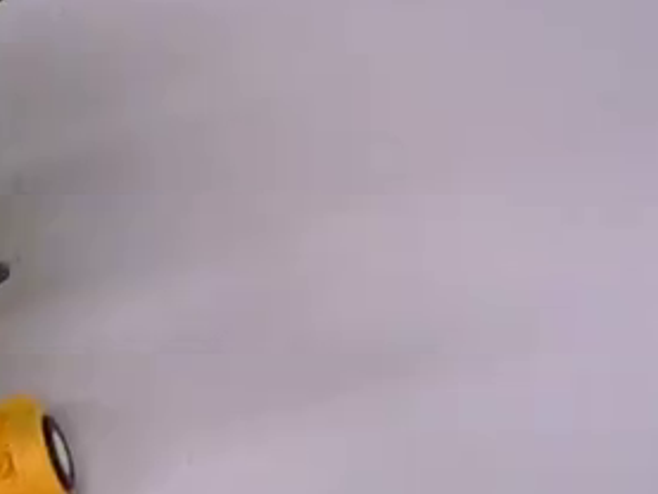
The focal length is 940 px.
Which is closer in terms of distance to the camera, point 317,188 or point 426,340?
point 426,340

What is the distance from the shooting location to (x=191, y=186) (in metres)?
0.375

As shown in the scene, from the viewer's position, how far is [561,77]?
39.7 centimetres

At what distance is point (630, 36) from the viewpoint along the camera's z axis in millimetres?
405

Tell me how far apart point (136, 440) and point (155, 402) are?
0.016 metres

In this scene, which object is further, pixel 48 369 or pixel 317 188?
pixel 317 188

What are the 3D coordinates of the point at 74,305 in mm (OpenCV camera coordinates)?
(-98, 23, 352)

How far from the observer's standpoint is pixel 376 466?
1.071 feet

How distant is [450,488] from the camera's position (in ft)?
1.062

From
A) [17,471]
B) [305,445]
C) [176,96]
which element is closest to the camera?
[17,471]

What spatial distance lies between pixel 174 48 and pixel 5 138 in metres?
0.083

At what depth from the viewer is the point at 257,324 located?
34.9 centimetres

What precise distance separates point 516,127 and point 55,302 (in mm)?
194

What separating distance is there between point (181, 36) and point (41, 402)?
17.2cm

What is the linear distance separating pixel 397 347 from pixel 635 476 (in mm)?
88

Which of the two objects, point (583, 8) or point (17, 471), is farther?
point (583, 8)

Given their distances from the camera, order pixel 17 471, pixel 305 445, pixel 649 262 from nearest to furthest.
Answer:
pixel 17 471
pixel 305 445
pixel 649 262

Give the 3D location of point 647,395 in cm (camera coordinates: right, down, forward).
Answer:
(10.8, 5.1, 33.9)

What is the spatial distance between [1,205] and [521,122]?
212mm

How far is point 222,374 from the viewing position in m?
0.341

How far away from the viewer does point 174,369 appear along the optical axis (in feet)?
1.120

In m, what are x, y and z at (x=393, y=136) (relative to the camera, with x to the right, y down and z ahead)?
(0.024, -0.044, 0.385)

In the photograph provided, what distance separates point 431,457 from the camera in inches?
12.93
